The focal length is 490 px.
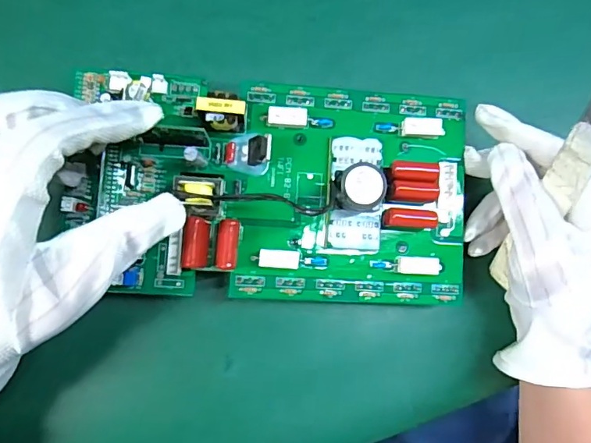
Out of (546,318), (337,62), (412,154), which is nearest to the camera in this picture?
(546,318)

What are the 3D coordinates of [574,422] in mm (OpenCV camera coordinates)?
(159, 114, 274)

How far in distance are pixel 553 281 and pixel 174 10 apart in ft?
0.924

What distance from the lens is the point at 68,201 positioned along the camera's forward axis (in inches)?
10.81

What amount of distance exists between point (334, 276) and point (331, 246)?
18mm

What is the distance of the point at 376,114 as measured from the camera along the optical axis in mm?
295

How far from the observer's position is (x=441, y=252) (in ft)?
0.948

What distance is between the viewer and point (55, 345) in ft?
0.954

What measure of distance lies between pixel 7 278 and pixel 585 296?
0.897 feet

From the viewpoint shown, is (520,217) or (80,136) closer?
(80,136)

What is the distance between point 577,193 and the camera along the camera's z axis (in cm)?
25.5

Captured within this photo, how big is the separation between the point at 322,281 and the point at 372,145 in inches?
3.35

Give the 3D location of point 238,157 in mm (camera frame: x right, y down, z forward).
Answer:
(-33, -37, 285)

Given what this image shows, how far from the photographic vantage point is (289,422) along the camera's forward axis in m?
0.301

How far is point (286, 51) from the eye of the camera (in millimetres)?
324

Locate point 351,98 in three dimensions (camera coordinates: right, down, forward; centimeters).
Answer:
(3.4, -7.4, 29.4)

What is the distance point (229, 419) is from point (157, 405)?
44mm

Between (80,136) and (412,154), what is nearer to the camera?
(80,136)

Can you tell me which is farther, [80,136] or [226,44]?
[226,44]

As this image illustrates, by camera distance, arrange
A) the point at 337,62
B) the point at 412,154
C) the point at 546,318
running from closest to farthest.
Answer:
the point at 546,318
the point at 412,154
the point at 337,62

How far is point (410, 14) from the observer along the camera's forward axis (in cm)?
33.2

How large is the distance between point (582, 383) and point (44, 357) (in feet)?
0.996

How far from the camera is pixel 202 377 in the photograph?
0.301 metres
